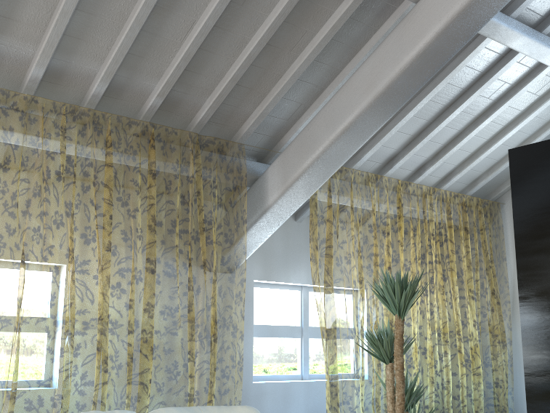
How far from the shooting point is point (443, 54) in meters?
4.19

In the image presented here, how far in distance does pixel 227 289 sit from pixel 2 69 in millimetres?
7010

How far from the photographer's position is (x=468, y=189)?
6959mm

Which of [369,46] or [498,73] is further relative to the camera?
[498,73]

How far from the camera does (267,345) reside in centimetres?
620

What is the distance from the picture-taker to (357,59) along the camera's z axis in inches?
189

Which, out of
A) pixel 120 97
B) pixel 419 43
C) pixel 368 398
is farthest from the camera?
pixel 368 398

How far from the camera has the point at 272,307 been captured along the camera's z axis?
6311 mm

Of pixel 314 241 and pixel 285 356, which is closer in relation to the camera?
pixel 285 356

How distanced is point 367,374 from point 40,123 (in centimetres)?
707

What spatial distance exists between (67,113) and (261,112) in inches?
227

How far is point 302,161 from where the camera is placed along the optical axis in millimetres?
4847

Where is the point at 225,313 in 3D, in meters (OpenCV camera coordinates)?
(-0.81, 1.74, 10.47)

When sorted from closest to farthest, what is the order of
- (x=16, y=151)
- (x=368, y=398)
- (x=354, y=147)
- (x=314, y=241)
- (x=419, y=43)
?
(x=419, y=43), (x=354, y=147), (x=16, y=151), (x=368, y=398), (x=314, y=241)

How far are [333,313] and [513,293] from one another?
51.3 feet

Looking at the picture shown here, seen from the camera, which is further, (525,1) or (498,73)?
(498,73)

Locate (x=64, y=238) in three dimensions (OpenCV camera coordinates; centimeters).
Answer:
(-315, 48, 949)

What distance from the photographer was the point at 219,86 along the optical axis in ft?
15.2

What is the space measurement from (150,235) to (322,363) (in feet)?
27.4

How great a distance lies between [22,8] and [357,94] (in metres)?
2.22

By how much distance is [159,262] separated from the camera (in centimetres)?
1000

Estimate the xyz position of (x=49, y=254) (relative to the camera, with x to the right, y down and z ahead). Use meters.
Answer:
(-3.15, 0.68, 8.84)

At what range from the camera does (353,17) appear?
4497mm
